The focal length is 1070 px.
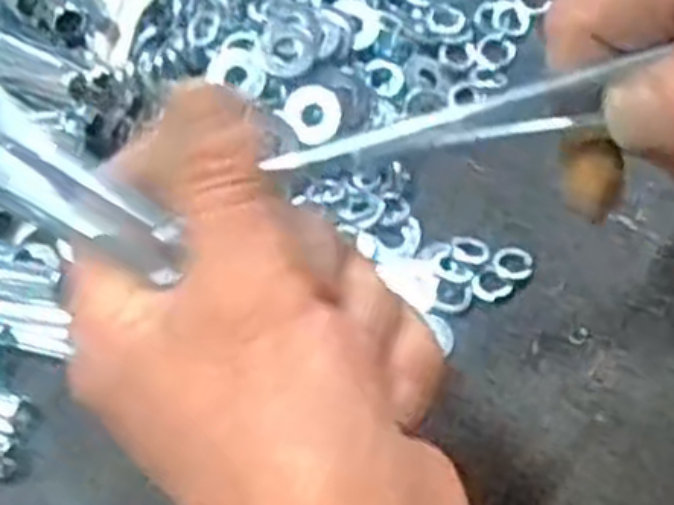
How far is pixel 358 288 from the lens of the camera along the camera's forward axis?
24.5 cm

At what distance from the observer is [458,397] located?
31.6cm

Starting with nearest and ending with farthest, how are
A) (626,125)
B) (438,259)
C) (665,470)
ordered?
1. (626,125)
2. (665,470)
3. (438,259)

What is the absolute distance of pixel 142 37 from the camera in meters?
0.360

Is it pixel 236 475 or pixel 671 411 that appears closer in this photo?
pixel 236 475

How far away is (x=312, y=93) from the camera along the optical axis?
1.138ft

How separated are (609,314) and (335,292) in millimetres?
123

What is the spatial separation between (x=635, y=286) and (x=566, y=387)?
39mm

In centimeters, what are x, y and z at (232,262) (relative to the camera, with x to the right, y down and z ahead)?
(-2.1, 0.2, 22.0)

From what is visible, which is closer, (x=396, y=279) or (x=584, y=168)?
(x=584, y=168)

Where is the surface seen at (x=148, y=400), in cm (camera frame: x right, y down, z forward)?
(-3.8, 3.0, 21.8)

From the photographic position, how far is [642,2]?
240mm

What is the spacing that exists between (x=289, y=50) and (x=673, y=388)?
0.160 metres

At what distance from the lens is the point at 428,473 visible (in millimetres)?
226

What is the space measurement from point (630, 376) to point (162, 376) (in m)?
0.156

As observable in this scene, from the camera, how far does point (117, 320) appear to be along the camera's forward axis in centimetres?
22.9

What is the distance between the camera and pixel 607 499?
293 mm

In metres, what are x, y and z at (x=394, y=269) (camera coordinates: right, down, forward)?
(0.018, 0.006, 0.340)

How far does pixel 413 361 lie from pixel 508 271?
100mm

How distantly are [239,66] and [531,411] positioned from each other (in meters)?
0.144

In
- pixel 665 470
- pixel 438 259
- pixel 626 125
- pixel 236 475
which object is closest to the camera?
pixel 236 475

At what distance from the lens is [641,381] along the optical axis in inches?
12.24
